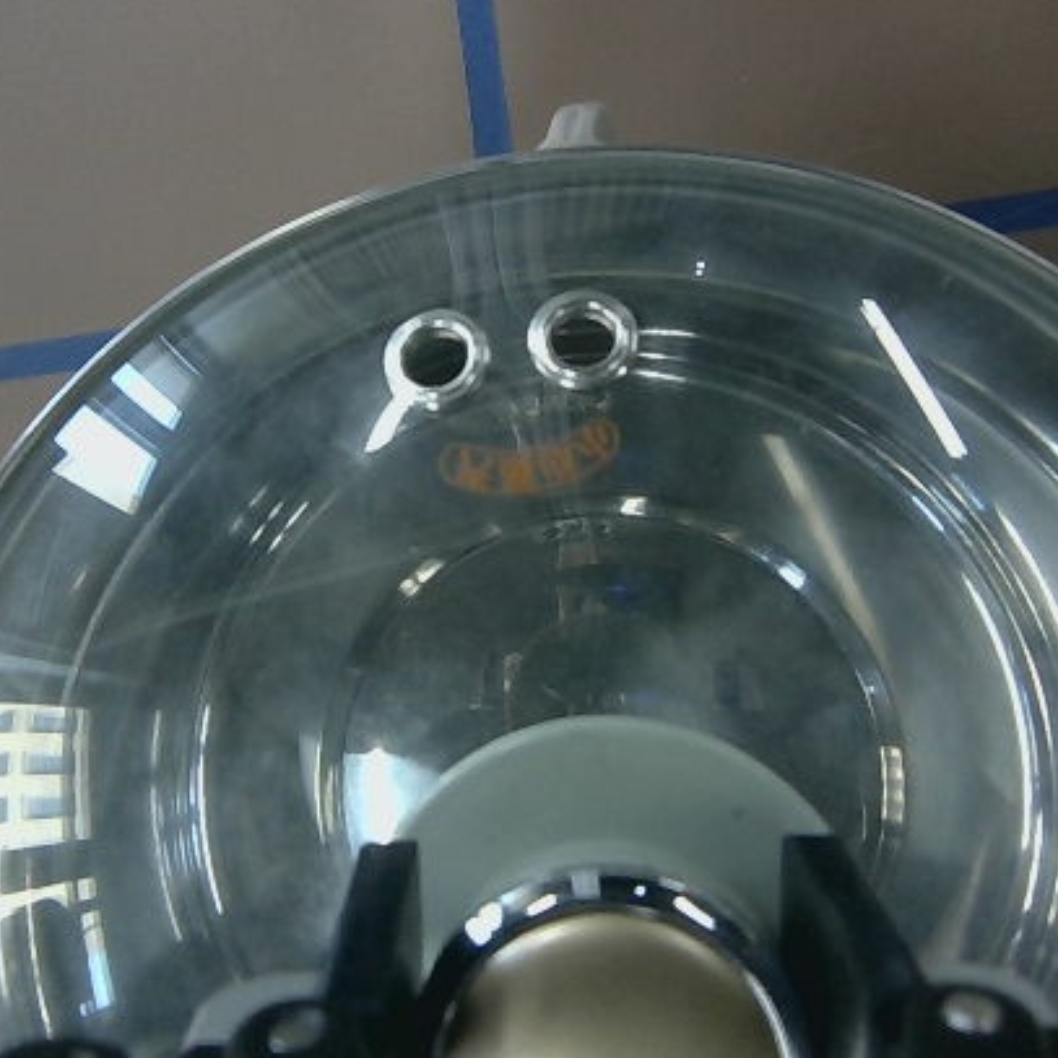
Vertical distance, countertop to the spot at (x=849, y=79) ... 0.0 cm
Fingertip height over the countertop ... 16.2 cm
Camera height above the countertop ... 32.4 cm
